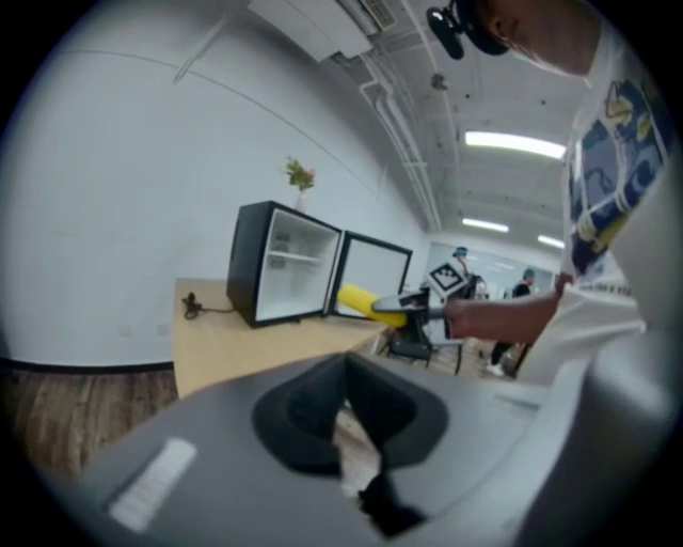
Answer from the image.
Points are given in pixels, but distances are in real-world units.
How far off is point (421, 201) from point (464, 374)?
3541 millimeters
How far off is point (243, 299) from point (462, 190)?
5199 millimeters
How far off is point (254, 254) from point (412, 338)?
551 millimeters
